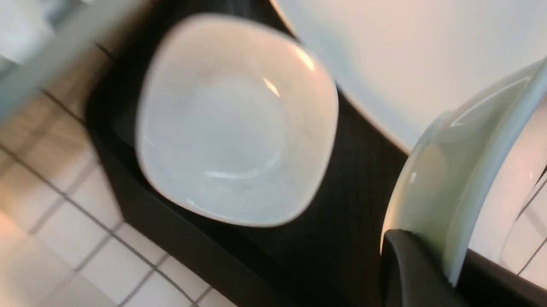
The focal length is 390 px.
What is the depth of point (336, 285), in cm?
29.4
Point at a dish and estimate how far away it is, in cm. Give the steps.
Pixel: (238, 112)
Edges: (209, 217), (262, 26)
Span in pixels = √((262 - 209)² + (217 - 26)²) = 198 px
Real span ≈ 12.5 cm
Depth = focal length × real span / span in pixels = 390 × 12.5 / 198 = 24.6 cm
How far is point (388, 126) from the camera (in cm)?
27.3
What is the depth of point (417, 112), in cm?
28.3
